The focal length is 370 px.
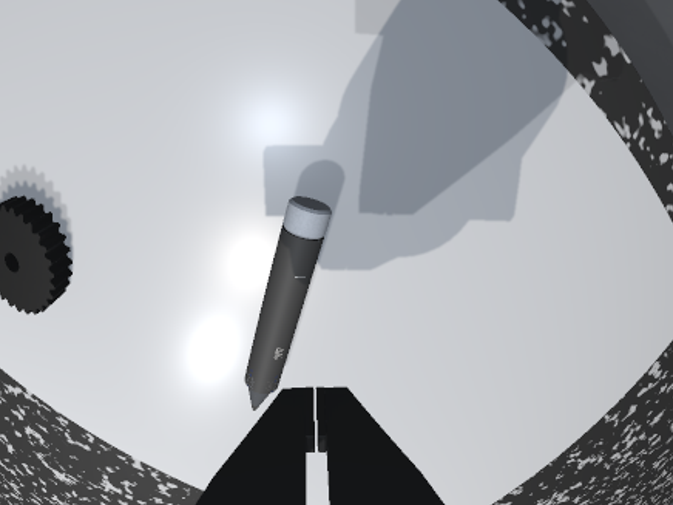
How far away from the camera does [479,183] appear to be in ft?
0.442

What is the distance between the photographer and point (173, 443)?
0.624ft

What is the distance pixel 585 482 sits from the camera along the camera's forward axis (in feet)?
0.796

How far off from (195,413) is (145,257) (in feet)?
0.304

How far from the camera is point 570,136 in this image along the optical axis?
0.419ft

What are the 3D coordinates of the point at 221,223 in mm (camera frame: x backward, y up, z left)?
(-138, 11, 44)

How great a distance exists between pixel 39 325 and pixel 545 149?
262 millimetres

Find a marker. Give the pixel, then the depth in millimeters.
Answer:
(286,294), 133 millimeters

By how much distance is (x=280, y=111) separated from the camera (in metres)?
0.123

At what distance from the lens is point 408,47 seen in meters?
0.115

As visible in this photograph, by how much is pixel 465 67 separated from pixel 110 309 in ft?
0.602

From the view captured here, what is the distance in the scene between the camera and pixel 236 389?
171mm

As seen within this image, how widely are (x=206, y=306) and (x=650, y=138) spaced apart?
22.2 centimetres

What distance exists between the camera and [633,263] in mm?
152

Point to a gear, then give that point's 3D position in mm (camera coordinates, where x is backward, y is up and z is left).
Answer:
[33, 252], at (-123, -1, 131)

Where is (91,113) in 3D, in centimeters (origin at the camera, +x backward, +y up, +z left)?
(-11.8, 5.5, 9.6)
